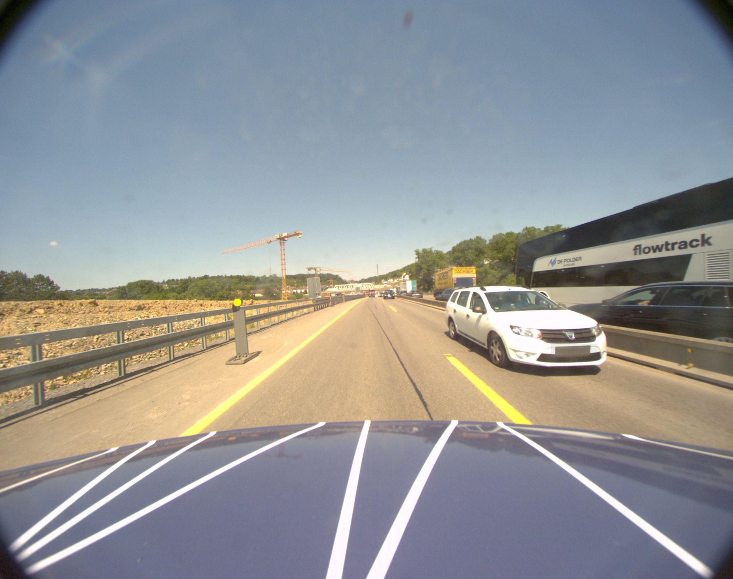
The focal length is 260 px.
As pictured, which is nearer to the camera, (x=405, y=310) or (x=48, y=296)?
(x=405, y=310)

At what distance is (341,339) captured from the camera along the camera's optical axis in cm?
887

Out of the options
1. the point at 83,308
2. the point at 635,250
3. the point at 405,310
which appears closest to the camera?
the point at 635,250

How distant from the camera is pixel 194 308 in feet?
59.4

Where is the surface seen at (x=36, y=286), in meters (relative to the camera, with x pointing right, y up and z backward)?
(-79.10, 1.43, -61.35)

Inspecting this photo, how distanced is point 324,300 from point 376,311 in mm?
7777

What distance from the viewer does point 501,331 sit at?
567 cm

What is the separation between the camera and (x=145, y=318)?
13.5 m

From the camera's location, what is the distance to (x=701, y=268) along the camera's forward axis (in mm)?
6607

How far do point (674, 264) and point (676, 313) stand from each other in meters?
3.97

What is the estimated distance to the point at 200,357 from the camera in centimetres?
741

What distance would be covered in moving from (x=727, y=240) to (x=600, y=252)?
11.1 ft

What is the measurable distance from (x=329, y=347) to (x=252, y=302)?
74.8 feet

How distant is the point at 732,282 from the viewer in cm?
610

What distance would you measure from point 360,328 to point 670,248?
398 inches

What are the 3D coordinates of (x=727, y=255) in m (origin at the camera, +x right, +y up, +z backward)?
(8.58, 0.88, -6.15)

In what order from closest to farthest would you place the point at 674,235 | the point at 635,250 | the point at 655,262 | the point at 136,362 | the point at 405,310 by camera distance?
the point at 136,362, the point at 674,235, the point at 655,262, the point at 635,250, the point at 405,310

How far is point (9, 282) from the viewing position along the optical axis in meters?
60.1

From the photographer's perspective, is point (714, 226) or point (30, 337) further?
point (30, 337)

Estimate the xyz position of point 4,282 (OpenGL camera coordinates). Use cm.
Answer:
(-8344, 228, -5918)

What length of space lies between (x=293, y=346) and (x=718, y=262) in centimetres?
1142

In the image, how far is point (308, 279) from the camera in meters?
25.5
